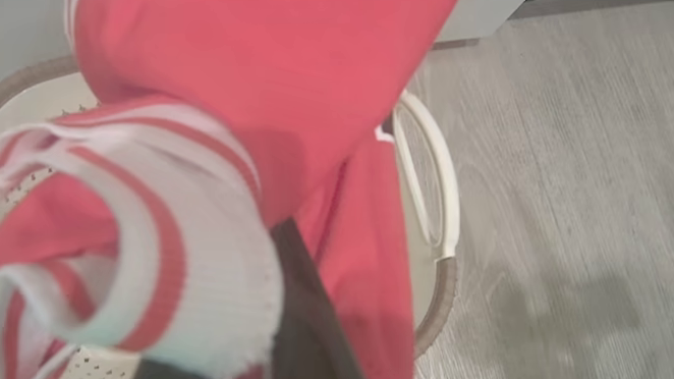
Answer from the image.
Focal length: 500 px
Question: Now determine: the basket at column 440, row 255 or the spot at column 480, row 223, which is farther from the camera?
Answer: the spot at column 480, row 223

Question: Would you say the spot at column 510, row 242 sits under 30 cm away from the camera? (yes/no)
Answer: no

Question: I want the one farther from the camera, the spot at column 652, row 98 or the spot at column 561, row 345.
Answer: the spot at column 652, row 98

Question: camera to the spot at column 664, row 209 distance pls
Use centimeters.
Answer: approximately 57.0 cm

Question: Given 20 cm, is the spot at column 663, row 261 nearer the camera than that? (yes/no)
Answer: no

Question: How far does the spot at column 509, row 257 lie from the point of view of this shot in centimeters?
Answer: approximately 52.1 cm

Question: how far away is the spot at column 652, row 98 from the basket at column 440, row 255
Use centimeters.
Answer: approximately 42.3 cm

